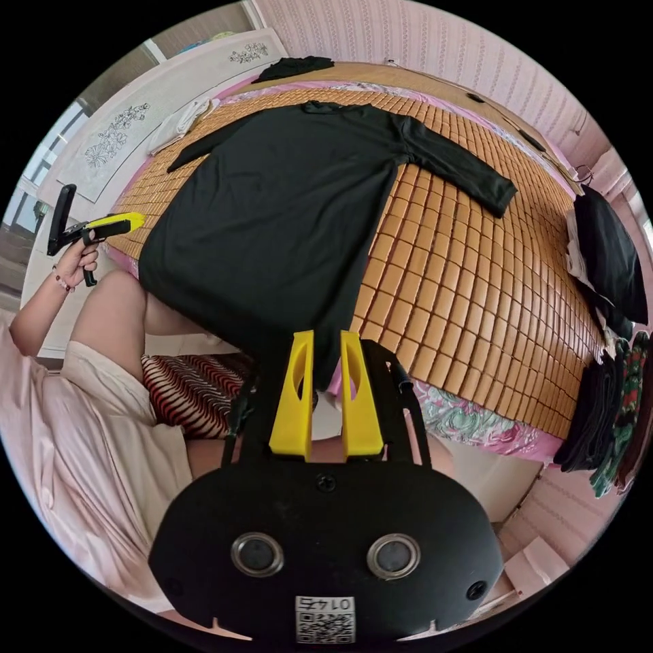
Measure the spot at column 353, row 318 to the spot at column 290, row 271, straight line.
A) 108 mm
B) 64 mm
A)
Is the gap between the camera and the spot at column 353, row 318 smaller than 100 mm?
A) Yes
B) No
B)
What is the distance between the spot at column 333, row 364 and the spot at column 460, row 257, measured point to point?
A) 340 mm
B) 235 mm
B)
